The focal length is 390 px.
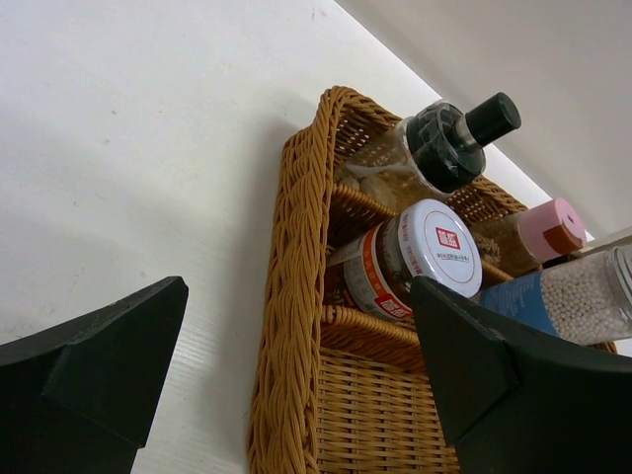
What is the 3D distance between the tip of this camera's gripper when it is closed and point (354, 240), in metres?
0.109

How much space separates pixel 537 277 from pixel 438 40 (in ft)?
1.279

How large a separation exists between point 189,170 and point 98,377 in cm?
19.1

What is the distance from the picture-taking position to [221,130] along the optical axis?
291mm

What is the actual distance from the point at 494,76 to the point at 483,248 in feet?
1.021

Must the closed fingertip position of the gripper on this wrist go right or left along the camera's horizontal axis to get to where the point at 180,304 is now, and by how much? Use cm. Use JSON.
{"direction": "left", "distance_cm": 4.4}

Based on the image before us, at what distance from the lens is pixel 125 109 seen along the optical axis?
25.1cm

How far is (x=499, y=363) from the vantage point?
0.258 ft

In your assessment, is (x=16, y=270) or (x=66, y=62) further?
(x=66, y=62)

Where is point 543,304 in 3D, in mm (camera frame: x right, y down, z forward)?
(166, 44, 270)

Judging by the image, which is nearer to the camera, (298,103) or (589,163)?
(298,103)

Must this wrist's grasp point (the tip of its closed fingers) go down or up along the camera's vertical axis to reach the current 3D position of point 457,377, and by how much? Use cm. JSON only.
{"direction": "down", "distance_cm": 1.9}

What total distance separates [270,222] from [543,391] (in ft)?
0.768

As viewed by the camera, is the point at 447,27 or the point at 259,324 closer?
the point at 259,324

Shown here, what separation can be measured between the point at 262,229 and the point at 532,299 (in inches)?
7.96

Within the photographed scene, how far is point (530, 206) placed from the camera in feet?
1.926

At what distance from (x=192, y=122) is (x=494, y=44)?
44.7cm

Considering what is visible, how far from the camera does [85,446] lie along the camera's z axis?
86 mm

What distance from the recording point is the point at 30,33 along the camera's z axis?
0.234 meters

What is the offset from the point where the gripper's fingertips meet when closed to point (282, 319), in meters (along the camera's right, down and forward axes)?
(-0.010, 0.028, 0.074)

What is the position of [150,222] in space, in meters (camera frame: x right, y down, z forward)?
(-0.096, -0.012, 0.232)

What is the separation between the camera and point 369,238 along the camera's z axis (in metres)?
0.233

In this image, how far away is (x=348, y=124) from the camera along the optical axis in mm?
319

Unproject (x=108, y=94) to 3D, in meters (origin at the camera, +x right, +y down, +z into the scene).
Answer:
(-0.131, -0.096, 0.248)

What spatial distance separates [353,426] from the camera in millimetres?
248

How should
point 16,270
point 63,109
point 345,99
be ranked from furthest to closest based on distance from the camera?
point 345,99 → point 63,109 → point 16,270

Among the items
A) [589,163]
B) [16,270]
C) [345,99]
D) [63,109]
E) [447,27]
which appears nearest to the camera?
[16,270]
